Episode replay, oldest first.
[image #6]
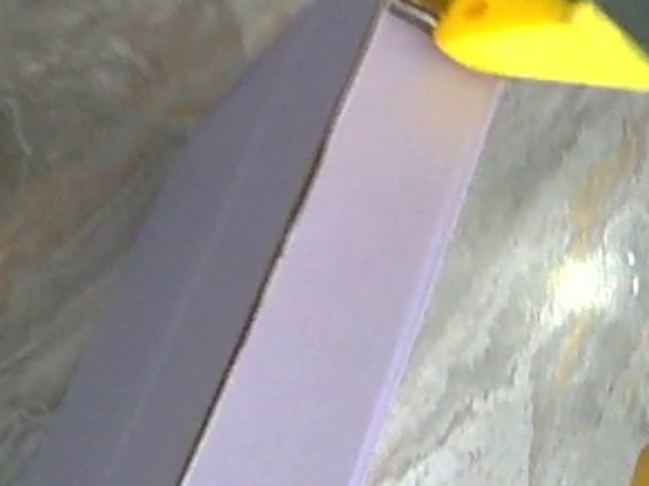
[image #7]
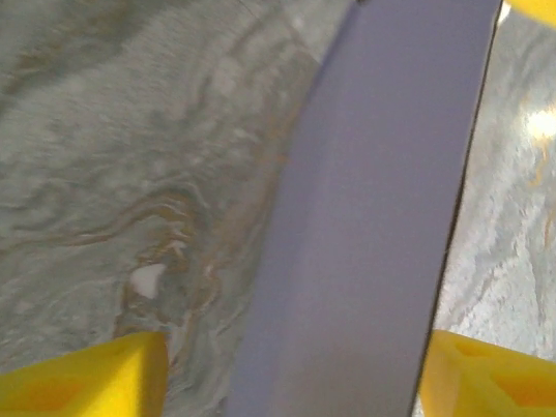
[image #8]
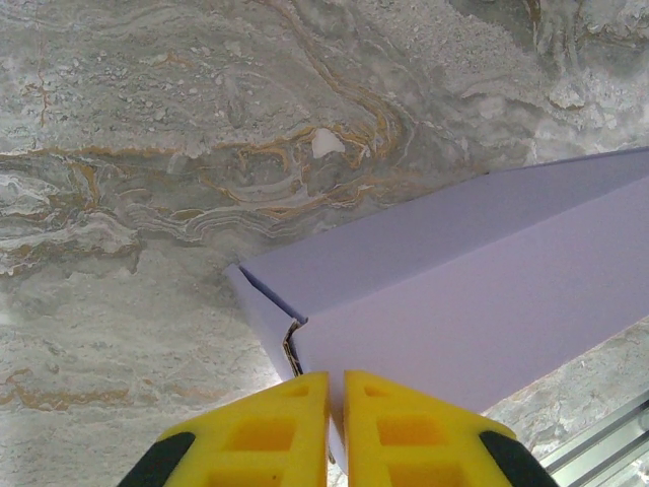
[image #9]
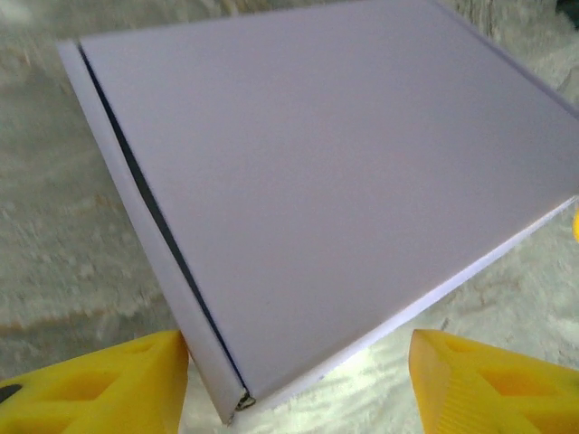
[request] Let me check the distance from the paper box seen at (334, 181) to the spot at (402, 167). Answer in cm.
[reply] 2.7
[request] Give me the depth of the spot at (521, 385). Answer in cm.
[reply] 7.0
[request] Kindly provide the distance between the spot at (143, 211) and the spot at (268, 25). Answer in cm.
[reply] 10.0
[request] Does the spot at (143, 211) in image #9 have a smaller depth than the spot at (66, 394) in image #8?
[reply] Yes.
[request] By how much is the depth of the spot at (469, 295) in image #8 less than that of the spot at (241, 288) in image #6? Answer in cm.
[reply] 4.0
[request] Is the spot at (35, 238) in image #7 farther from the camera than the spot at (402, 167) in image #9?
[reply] Yes.
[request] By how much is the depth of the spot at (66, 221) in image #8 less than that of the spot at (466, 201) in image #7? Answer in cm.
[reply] 4.6
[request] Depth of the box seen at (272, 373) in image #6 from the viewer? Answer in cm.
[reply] 14.6
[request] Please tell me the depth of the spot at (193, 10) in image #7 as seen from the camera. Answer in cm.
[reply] 25.4
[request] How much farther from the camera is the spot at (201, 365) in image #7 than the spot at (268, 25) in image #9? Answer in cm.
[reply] 9.5
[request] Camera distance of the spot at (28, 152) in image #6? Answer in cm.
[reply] 28.2
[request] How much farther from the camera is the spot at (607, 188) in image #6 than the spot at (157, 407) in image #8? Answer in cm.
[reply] 13.8
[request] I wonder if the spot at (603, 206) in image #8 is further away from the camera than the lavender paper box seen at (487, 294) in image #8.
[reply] Yes.
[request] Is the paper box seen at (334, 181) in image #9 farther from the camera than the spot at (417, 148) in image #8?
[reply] No.
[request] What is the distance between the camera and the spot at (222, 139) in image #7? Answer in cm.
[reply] 25.0
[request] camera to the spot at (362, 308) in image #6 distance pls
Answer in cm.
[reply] 15.7
